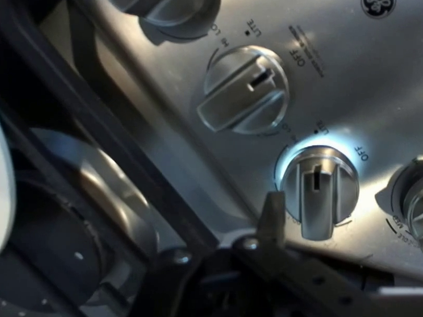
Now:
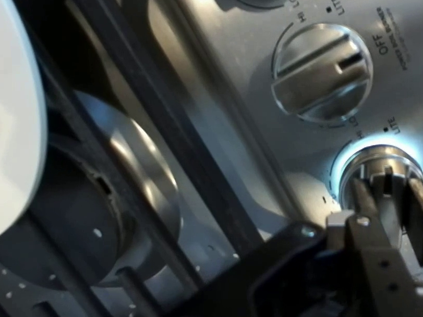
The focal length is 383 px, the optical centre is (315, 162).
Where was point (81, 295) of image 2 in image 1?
[69, 315]
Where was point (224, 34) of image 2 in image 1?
[160, 66]
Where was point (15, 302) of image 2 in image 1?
out of view
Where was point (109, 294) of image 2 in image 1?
[97, 312]
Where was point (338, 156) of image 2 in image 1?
[278, 159]
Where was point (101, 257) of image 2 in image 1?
[86, 277]
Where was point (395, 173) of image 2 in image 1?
[322, 171]
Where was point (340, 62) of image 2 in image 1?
[251, 82]
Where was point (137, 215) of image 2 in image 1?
[105, 237]
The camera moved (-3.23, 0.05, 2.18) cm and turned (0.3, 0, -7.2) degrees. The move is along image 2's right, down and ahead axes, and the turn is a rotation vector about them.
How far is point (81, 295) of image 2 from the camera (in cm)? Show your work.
In image 1: (69, 315)
Lens distortion: small
Without the rotation = (69, 315) rotated by (-0.3, 0, 7.2) degrees = (51, 285)
Shift in x = 51 - 81 = -30 px
Pixels from centre = 51 - 315 = -264 px
Depth = (focal length · move right - pixels from centre · move ahead) / shift = (383 · (-3.23) - (-264) · 2.18) / (-30) = (-1237.09 - (-575.52)) / (-30) = -661.57 / (-30) = 22.1 cm
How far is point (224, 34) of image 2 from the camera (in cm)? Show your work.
In image 1: (160, 66)
Lens distortion: small
Without the rotation = (160, 66) rotated by (-0.3, 0, 7.2) degrees = (173, 49)
Shift in x = 173 - 224 = -51 px
Pixels from centre = 173 - 315 = -142 px
Depth = (focal length · move right - pixels from centre · move ahead) / shift = (383 · (-3.23) - (-142) · 2.18) / (-51) = (-1237.09 - (-309.56)) / (-51) = -927.53 / (-51) = 18.2 cm
